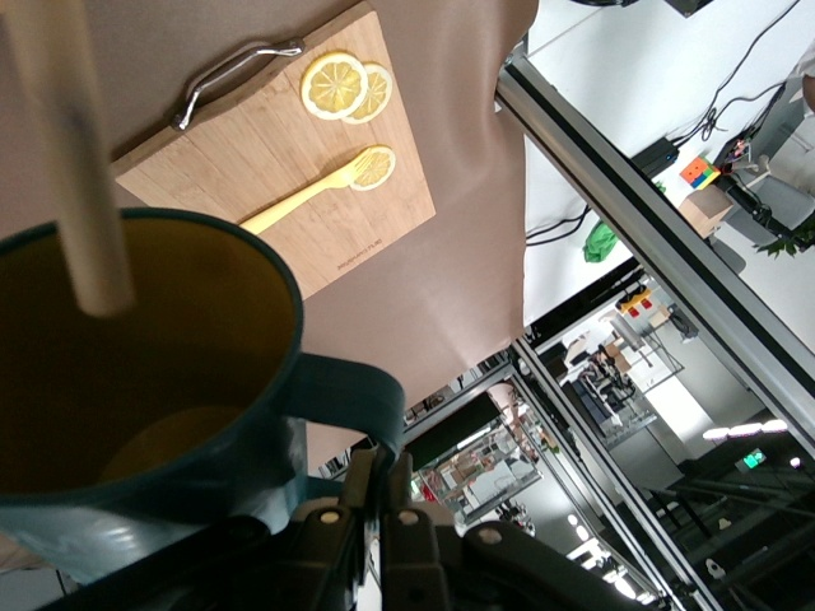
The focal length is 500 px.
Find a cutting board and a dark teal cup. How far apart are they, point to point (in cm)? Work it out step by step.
Cutting board: pixel (252, 147), depth ≈ 41.9 cm
Dark teal cup: pixel (154, 420), depth ≈ 17.8 cm
Offset across the image ≈ 18.4 cm
Depth offset = 41.9 − 17.8 = 24.1 cm
Straight-line distance = √(offset across the image² + depth offset²) = √(18.4² + 24.1²) = 30.3 cm
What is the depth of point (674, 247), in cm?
42.9
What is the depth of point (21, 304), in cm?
13.2
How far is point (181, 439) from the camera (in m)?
0.173
